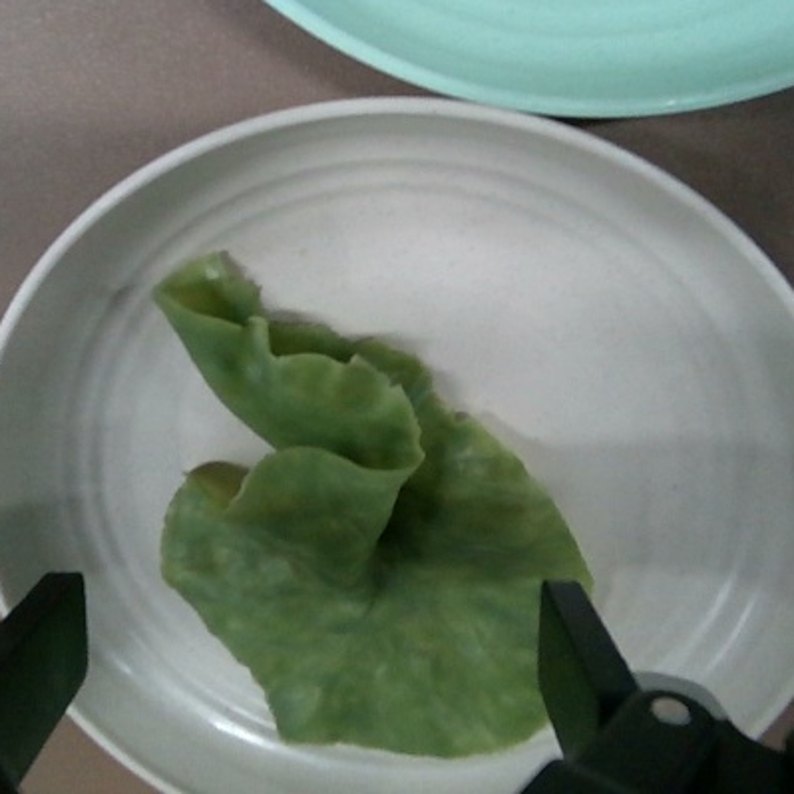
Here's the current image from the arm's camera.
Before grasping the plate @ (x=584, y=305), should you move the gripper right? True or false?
True

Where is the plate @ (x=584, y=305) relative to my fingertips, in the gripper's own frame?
5.9 cm right / 6.6 cm up / 1.3 cm forward

